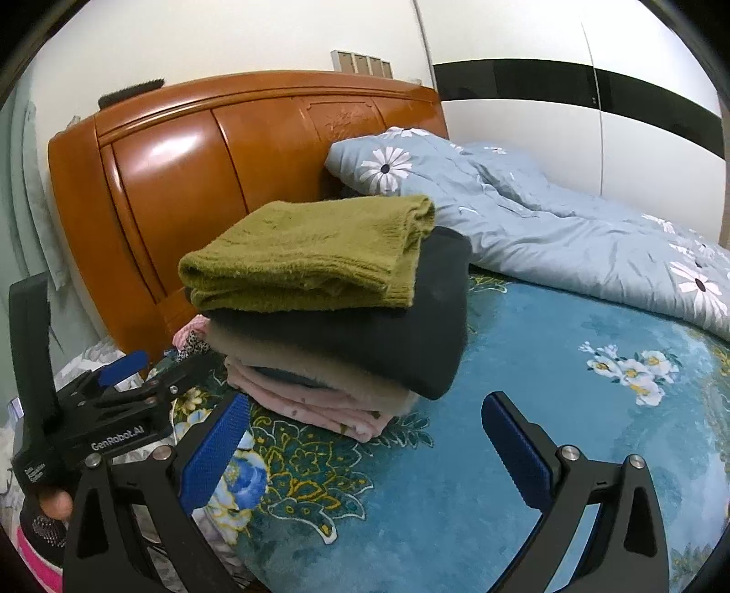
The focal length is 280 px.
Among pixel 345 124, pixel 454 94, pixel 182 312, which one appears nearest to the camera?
pixel 182 312

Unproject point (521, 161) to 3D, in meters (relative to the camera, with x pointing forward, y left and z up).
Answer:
(1.053, -0.767, 0.738)

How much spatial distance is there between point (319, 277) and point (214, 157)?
1.770ft

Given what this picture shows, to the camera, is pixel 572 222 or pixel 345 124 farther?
pixel 345 124

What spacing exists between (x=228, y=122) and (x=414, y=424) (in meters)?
0.766

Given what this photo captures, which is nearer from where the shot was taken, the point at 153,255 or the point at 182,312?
the point at 153,255

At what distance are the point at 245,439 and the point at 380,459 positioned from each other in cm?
19.3

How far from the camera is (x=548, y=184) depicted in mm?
1089

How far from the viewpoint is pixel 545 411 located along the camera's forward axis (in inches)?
12.21

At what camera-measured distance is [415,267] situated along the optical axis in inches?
10.88

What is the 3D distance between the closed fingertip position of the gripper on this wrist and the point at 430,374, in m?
0.127

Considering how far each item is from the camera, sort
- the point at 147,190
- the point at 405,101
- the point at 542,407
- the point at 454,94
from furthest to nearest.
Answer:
1. the point at 454,94
2. the point at 405,101
3. the point at 147,190
4. the point at 542,407

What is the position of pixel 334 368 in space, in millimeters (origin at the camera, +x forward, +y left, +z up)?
(288, 31, -57)

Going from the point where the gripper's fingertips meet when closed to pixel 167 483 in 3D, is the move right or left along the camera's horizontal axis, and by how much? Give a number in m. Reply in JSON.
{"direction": "left", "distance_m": 0.056}

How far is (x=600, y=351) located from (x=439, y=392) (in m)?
0.371

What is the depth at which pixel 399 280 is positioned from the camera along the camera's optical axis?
254 mm

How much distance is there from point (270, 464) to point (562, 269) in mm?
662

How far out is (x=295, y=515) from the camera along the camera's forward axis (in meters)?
0.252

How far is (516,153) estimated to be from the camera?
1120 mm

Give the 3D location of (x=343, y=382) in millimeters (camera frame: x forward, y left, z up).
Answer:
(291, 21, -73)

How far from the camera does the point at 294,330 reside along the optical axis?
0.908 ft

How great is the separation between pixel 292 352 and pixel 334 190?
0.665 m

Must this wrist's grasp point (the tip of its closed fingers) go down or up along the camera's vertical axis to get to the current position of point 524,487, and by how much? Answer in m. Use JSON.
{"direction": "down", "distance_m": 0.022}

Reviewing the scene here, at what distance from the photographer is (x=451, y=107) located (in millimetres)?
1437

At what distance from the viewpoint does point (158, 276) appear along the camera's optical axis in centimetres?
49.1

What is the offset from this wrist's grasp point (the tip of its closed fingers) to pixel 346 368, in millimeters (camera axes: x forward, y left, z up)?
(151, 18, -19)

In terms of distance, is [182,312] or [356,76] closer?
[182,312]
